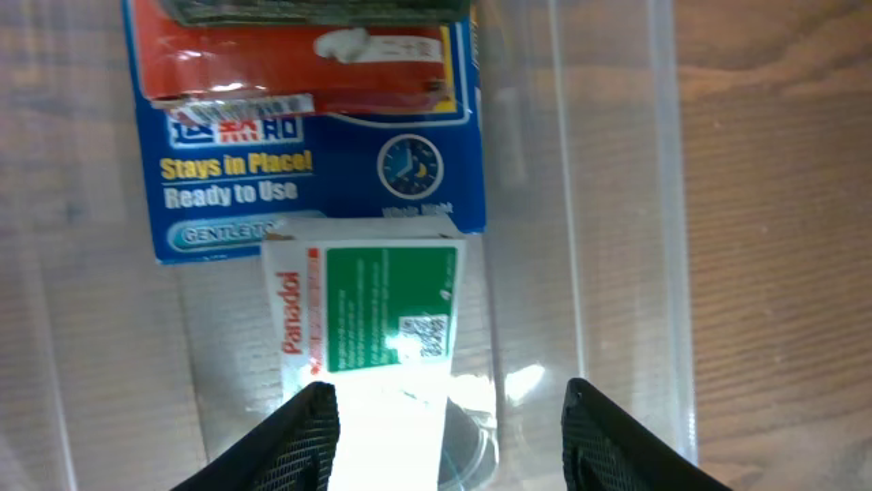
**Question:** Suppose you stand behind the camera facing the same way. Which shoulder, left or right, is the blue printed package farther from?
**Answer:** Right

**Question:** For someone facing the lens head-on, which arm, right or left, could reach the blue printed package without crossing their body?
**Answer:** Right

